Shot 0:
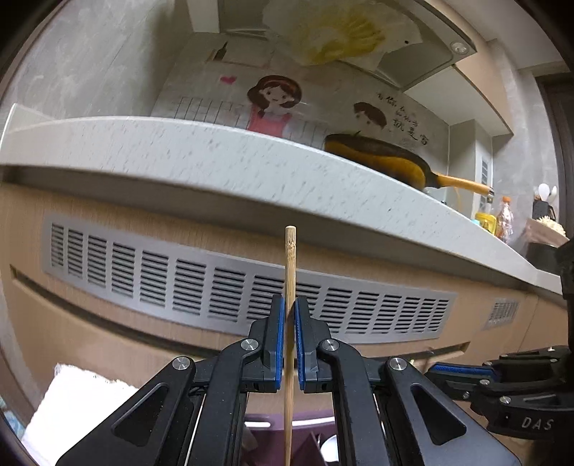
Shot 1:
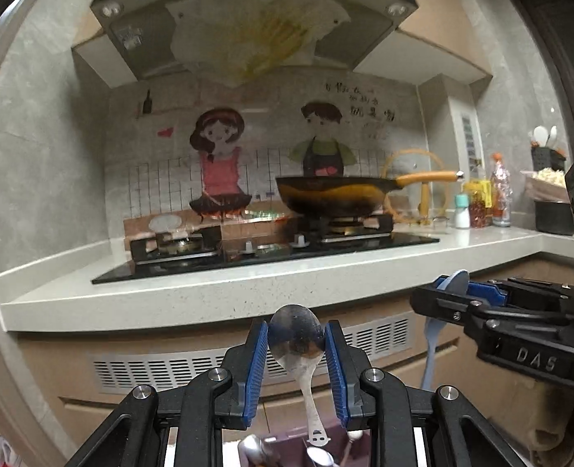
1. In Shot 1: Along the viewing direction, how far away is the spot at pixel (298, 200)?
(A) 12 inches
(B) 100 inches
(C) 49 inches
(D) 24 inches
D
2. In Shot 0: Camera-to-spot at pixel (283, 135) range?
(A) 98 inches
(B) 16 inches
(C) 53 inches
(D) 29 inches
D
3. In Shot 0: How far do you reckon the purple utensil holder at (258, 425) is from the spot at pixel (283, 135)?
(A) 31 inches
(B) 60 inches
A
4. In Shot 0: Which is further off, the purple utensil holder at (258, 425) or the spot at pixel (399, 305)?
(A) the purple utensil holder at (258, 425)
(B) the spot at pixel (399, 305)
B
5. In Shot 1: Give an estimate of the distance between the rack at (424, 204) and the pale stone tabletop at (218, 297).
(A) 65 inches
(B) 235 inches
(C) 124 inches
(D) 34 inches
D
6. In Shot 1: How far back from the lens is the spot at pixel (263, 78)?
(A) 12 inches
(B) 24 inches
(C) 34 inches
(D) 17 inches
C
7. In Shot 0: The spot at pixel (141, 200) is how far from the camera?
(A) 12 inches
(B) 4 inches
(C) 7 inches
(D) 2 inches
C
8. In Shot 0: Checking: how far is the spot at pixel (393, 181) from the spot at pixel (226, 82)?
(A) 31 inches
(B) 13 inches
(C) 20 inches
A
